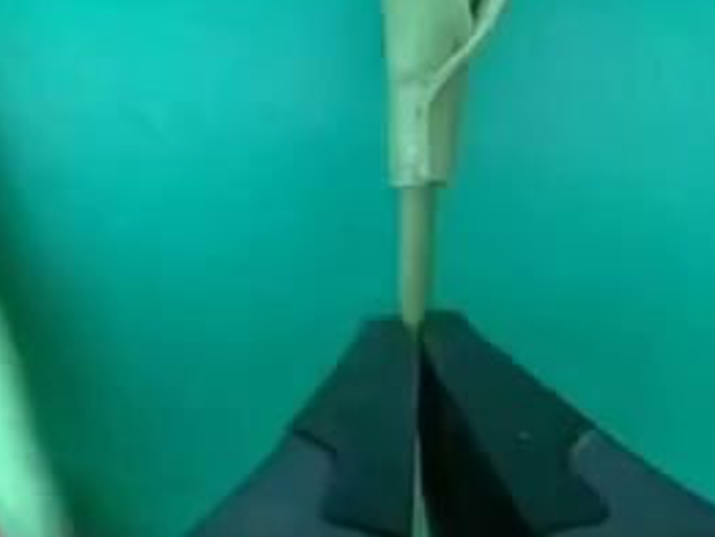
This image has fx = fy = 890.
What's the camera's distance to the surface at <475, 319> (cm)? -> 13.9cm.
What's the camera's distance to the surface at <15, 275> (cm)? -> 14.1cm.
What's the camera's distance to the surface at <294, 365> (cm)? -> 14.1cm.
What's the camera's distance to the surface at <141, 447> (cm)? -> 14.2cm.
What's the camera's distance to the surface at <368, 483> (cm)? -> 6.5cm.
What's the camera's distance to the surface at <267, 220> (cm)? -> 13.9cm.
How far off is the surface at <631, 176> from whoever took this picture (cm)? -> 13.8cm.
